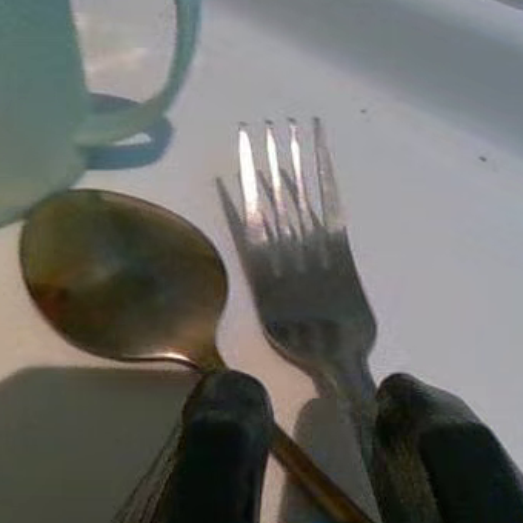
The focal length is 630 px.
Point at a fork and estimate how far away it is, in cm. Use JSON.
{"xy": [313, 306], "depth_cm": 14.8}
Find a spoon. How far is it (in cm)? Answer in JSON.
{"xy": [128, 280], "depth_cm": 14.7}
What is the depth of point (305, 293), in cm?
15.0
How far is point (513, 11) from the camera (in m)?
0.167
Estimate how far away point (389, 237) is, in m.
0.168
